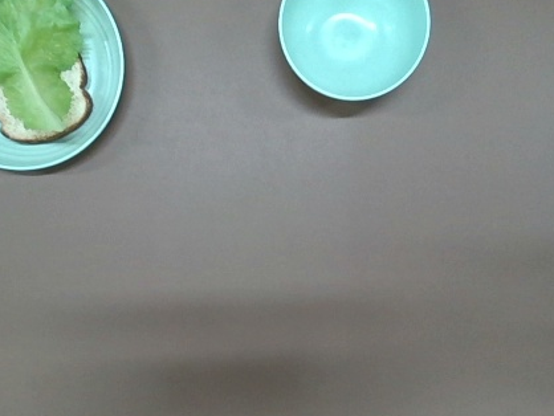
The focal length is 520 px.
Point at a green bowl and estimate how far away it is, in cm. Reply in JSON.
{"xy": [354, 9], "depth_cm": 49.2}
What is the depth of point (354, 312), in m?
0.533
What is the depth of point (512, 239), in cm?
52.9
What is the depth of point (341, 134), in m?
0.517
